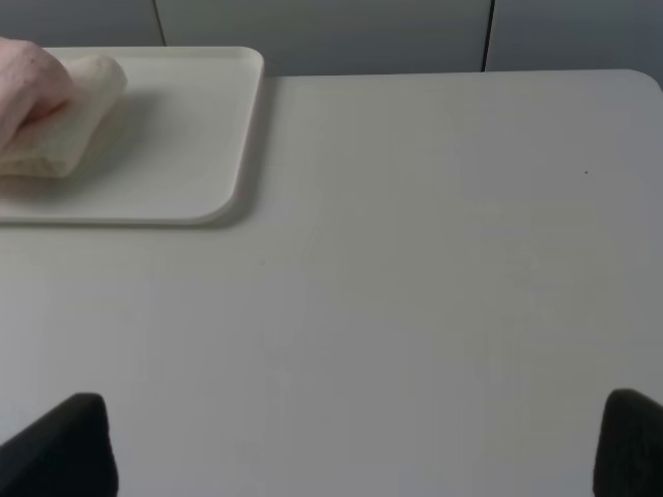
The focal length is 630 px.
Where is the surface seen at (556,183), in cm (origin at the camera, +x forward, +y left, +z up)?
(54.2, -18.9, 5.7)

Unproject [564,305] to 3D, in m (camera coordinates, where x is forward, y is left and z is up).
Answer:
(0.460, -0.166, -0.040)

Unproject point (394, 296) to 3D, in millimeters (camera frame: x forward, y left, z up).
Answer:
(465, -44, -34)

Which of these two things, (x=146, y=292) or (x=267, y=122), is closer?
(x=146, y=292)

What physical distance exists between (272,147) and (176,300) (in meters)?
0.184

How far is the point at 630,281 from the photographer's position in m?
0.474

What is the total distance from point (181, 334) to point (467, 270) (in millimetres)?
217

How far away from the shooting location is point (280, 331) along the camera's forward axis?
0.447 meters

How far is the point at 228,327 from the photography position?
44.9 cm

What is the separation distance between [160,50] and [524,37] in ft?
1.325

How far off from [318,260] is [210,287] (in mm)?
84

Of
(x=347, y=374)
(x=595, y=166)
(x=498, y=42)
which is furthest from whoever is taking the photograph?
(x=498, y=42)

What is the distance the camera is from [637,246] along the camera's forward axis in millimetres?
496

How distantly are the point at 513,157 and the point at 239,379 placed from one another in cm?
31.3

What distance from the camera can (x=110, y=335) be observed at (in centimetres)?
44.7

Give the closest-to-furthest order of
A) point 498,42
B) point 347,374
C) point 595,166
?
1. point 347,374
2. point 595,166
3. point 498,42

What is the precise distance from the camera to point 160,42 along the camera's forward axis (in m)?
0.758

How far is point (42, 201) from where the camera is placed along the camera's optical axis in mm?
543

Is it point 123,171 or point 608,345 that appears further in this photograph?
point 123,171

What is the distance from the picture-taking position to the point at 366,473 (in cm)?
37.9

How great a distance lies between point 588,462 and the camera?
0.385m

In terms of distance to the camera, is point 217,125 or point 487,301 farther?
point 217,125

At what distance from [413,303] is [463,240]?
76 mm
